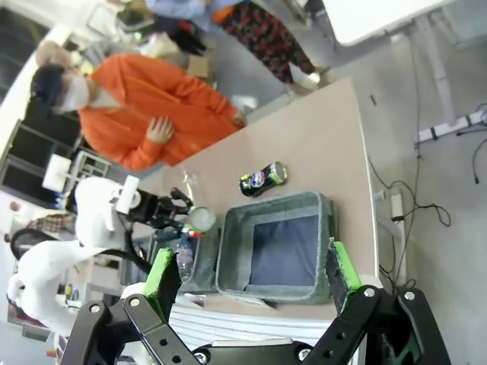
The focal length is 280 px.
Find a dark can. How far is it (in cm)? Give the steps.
Location: (254, 184)
Opposite edges: (240, 190), (286, 170)
Size in the image = √((286 - 240)² + (190 - 170)²) = 50 px
True size ≈ 13.6 cm
Distance from the camera = focal length × true size / size in the image = 280 × 13.6 / 50 = 76.2 cm
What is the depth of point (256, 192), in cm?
76.5
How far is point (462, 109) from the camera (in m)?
1.147
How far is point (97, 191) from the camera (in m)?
0.611
